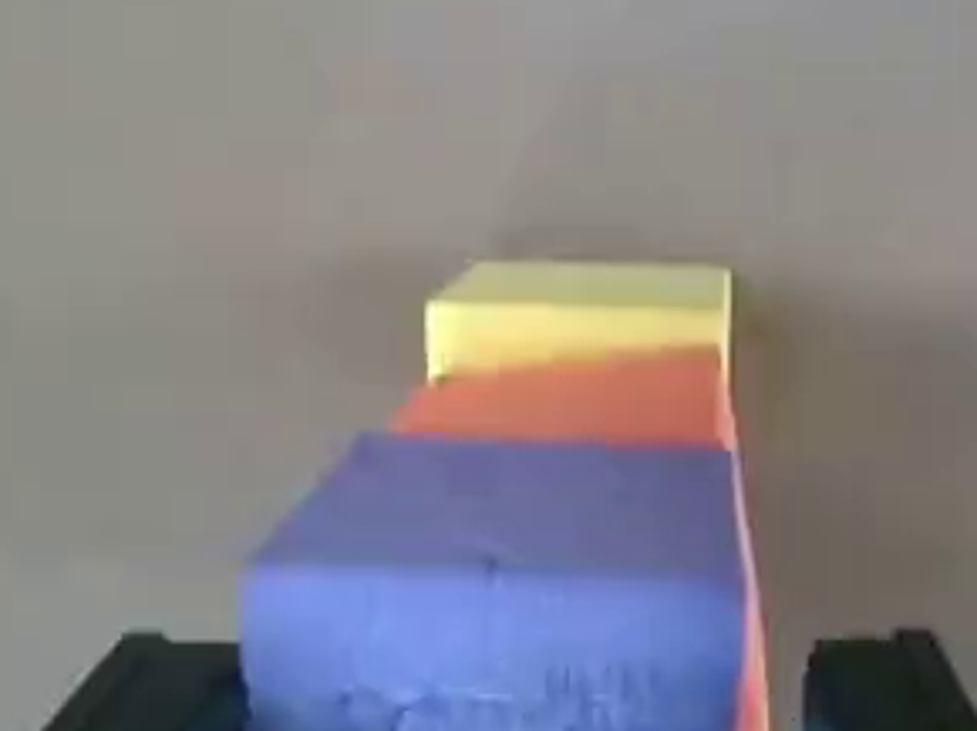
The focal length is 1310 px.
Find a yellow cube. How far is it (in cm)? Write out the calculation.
Location: (507, 311)
Edge pixels: (425, 319), (728, 312)
Size in pixels = √((728 - 425)² + (319 - 312)²) = 303 px
Physical size ≈ 6.2 cm
Depth = focal length × physical size / size in pixels = 1310 × 6.2 / 303 = 26.8 cm
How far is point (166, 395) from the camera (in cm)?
33.9
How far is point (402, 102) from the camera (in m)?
0.321
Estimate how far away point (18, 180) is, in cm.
33.5
